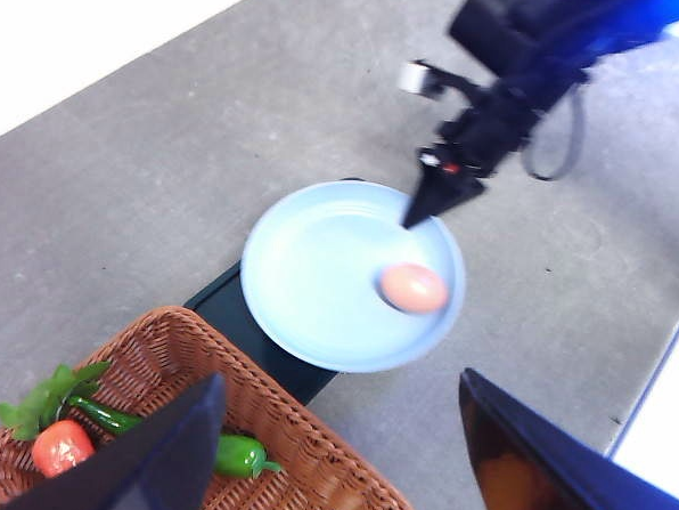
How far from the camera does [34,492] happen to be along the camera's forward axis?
7.6cm

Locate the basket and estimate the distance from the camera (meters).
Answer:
[313, 467], 0.409 meters

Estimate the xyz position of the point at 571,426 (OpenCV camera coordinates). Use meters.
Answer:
(0.208, 0.154, 0.462)

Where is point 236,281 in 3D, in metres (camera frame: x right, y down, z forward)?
(-0.110, 0.028, 0.555)

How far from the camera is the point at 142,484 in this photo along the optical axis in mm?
83

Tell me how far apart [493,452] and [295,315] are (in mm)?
411

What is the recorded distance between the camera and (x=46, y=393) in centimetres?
41.5

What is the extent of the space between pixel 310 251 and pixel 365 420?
183 millimetres

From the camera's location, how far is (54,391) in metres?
0.406

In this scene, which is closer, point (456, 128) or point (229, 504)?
point (229, 504)

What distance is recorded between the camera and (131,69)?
79.7 cm

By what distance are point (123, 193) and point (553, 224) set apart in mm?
517

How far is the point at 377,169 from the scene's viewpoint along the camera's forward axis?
0.657m

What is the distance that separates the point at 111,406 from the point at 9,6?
0.507m

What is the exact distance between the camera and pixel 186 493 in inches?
3.94

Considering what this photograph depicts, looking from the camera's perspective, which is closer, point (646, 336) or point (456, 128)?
point (456, 128)

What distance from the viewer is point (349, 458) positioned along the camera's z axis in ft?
1.269

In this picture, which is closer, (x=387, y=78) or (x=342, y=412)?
(x=342, y=412)
